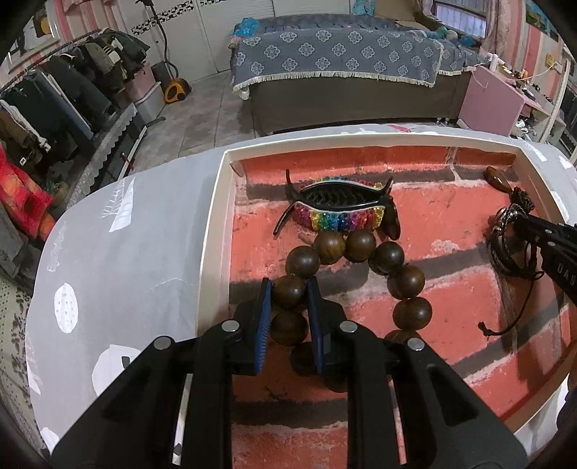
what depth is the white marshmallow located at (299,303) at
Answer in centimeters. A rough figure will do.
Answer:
no white marshmallow in this image
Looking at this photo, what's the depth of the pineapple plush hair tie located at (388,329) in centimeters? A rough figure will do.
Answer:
no pineapple plush hair tie in view
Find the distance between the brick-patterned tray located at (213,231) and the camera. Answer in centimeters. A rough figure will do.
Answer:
13
